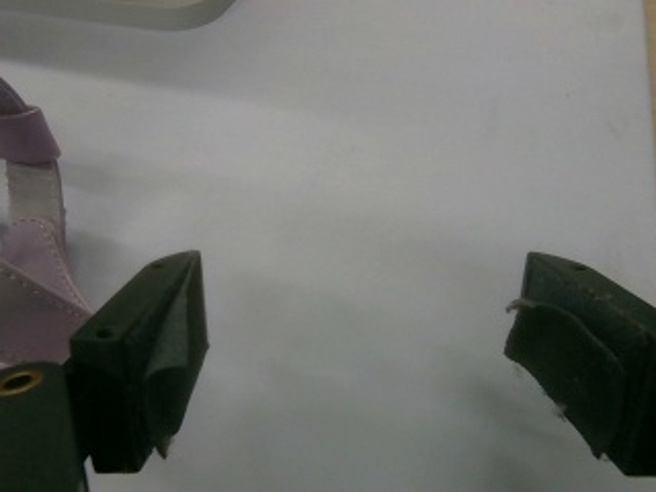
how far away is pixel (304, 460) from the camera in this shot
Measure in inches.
4.3 in.
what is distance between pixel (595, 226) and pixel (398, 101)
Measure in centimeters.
9.2 cm.
